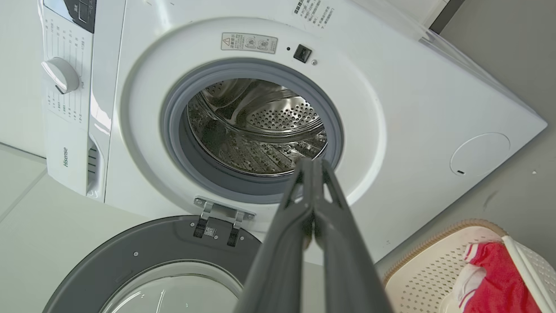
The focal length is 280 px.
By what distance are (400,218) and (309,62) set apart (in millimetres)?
429

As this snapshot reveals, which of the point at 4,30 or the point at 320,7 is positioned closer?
the point at 320,7

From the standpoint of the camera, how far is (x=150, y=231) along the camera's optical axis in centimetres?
58.7

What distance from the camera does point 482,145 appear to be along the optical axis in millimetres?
477

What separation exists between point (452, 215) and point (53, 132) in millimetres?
849

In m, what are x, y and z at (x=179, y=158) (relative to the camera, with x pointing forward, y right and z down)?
(0.580, -0.198, 0.003)

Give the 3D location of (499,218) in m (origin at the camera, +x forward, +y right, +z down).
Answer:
(0.506, 0.441, 0.125)

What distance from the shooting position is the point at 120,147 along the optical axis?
1.818 feet

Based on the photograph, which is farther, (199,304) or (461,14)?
(461,14)

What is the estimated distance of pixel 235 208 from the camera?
0.672 metres

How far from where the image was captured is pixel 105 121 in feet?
1.699

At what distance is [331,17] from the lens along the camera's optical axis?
36.1 centimetres

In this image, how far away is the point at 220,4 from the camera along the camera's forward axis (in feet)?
1.206

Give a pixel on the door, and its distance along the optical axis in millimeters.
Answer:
(141,289), 540 millimeters

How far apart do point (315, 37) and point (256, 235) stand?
0.496 m

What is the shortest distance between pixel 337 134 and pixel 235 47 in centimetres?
22.7

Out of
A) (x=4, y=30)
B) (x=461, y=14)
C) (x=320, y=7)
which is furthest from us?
(x=4, y=30)

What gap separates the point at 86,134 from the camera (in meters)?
0.543
